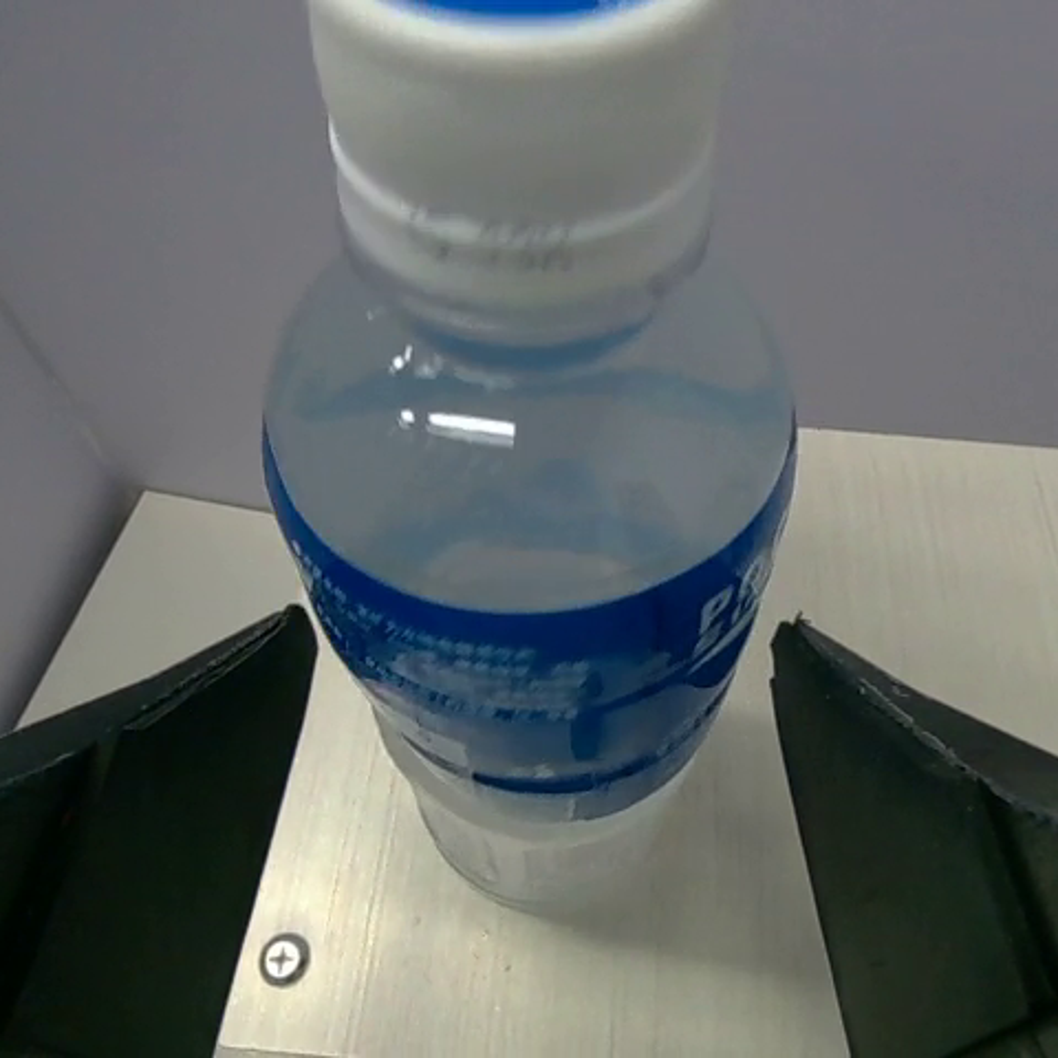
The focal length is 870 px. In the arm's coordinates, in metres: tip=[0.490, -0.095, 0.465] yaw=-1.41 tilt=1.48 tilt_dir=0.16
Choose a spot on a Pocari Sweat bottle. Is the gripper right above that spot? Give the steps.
Pocari Sweat bottle: at (477, 607)
Going straight down, the gripper lands at: (529, 806)
Offset right in the image ≈ -0.008 m
Offset up in the image ≈ -0.019 m (as if seen from straight overhead; perspective puts the point's pixel above the landing spot)
Image right, in the arm's axes = (cos(yaw), sin(yaw)) = (cos(-1.41), sin(-1.41)) = (0.160, -0.987)
Image up, in the arm's axes = (-sin(yaw), cos(yaw)) = (0.987, 0.160)
Move = offset right × image right + offset up × image up = -0.008 × (0.160, -0.987) + (-0.019) × (0.987, 0.160) = (-0.020, 0.005) m
Goal = tip + move = (0.490, -0.095) + (-0.020, 0.005) = (0.470, -0.090) m
Distance to move = √((-0.020)² + 0.005²) = 0.021 m
Lined up (within 0.02 m)? 0.021 ≥ 0.02, so no
